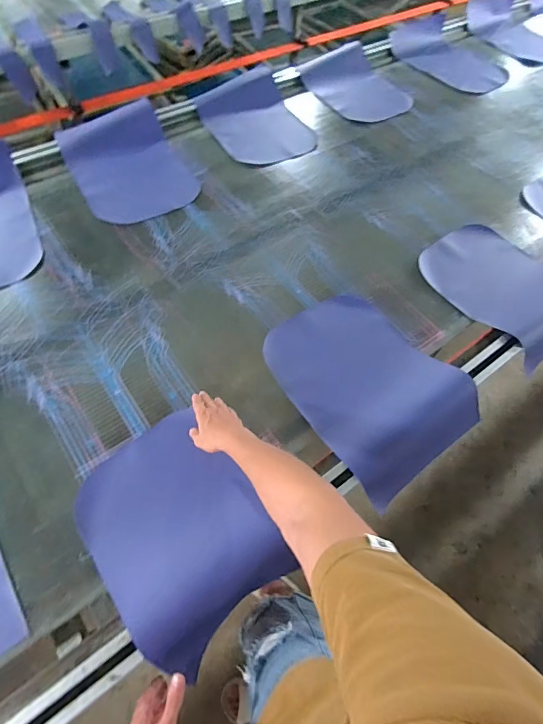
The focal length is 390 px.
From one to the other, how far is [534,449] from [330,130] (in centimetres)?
156.1

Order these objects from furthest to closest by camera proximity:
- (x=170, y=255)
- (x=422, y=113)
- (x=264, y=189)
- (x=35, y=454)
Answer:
(x=422, y=113) > (x=264, y=189) > (x=170, y=255) > (x=35, y=454)

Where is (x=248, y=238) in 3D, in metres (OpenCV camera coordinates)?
(-0.066, -0.354, 1.122)

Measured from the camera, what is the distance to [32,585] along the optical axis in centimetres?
66.1

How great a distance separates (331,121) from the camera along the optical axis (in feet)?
5.01

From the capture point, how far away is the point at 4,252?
3.450 feet

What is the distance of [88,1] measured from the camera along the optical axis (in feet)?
6.59

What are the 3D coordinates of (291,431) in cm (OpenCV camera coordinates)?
(4.2, 14.4, 81.6)

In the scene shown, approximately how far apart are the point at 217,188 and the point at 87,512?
97.2 centimetres

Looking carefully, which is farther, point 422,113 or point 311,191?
point 422,113

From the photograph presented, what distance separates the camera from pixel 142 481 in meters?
0.74

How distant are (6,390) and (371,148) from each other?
1353 millimetres

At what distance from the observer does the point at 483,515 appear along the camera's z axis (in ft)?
5.10

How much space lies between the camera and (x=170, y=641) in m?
0.60

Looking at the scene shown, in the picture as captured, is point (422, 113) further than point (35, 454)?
Yes

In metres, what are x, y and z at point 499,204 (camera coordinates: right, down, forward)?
(0.750, -0.517, 1.287)

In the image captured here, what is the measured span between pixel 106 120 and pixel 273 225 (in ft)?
2.52

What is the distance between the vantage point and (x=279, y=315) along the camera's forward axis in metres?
0.98

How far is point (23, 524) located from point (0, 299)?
1.861 ft

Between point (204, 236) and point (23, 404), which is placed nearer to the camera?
point (23, 404)

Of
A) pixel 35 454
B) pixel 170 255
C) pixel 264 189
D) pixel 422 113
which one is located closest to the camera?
pixel 35 454

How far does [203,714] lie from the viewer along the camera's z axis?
119.3cm

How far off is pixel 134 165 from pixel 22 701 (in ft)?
4.42
